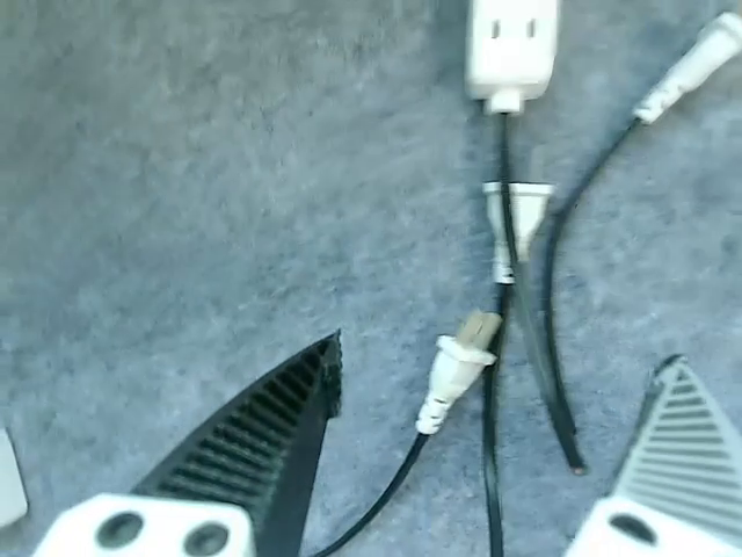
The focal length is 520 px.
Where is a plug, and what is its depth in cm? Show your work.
Pixel: (511, 49)
Edge pixels: (467, 56), (554, 56)
Apparent size = 554 - 467 = 87 px
Actual size ≈ 3.2 cm
Distance from the camera = focal length · actual size / apparent size = 520 · 3.2 / 87 = 19.1 cm
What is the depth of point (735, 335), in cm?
20.1
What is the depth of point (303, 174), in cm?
23.5
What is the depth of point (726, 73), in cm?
20.4
